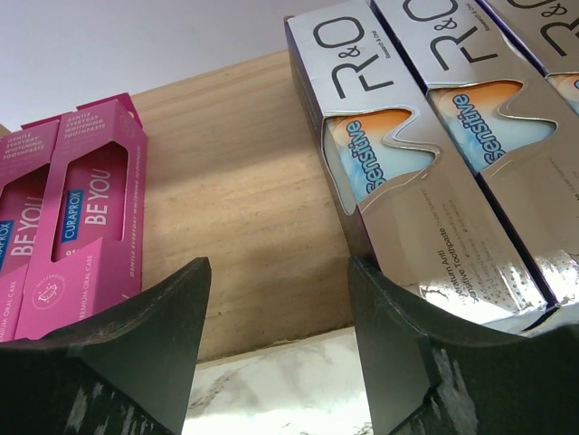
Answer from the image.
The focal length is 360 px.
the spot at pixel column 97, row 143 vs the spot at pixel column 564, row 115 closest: The spot at pixel column 564, row 115.
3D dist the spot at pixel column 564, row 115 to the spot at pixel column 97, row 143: 8.9 in.
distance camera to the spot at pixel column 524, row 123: 5.6 in.
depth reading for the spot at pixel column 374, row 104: 6.3 in.
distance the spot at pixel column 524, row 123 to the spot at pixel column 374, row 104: 2.4 in.
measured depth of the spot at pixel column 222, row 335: 6.5 in.
